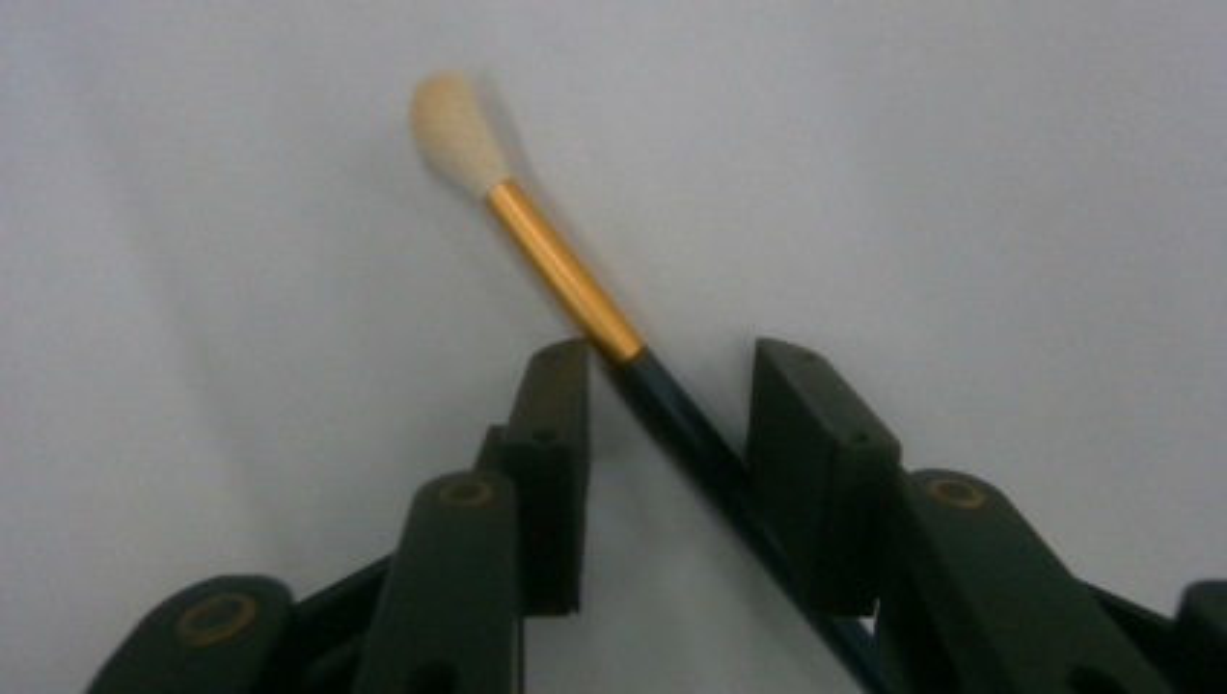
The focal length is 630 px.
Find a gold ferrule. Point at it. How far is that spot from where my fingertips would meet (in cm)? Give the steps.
Where the fingertips would meet: at (662, 383), depth ≈ 11.2 cm
Gold ferrule: at (574, 284), depth ≈ 11.1 cm
Ahead = object depth − fingertip depth = 11.1 − 11.2 = -0.1 cm
Right of the fingertips ≈ -1.5 cm
Down from the fingertips ≈ -1.7 cm
Straight-line distance = √(ahead² + right² + down²) = √((-0.1)² + (-1.5)² + (-1.7)²) = 2.3 cm
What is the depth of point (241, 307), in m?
0.114
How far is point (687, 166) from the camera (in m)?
0.113
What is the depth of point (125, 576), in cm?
11.5
